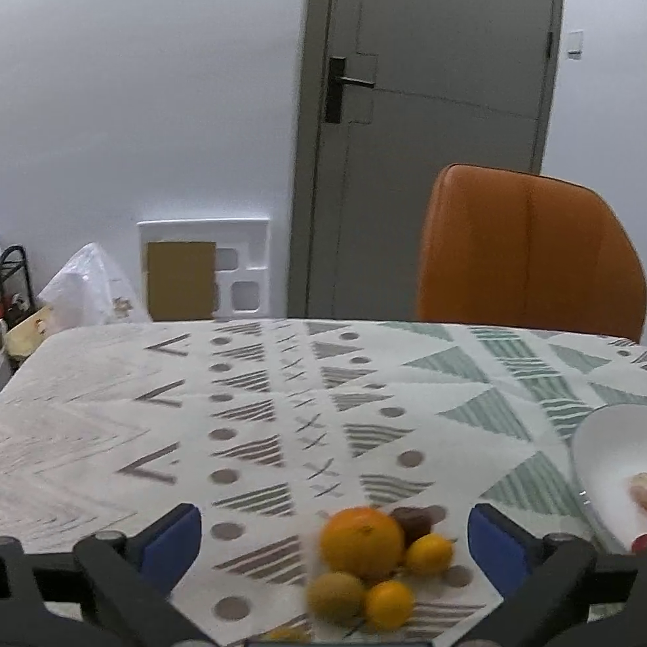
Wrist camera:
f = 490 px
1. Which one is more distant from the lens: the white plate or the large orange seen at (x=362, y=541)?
The white plate is the farther one.
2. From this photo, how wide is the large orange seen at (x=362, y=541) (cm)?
It measures about 4.4 centimetres.
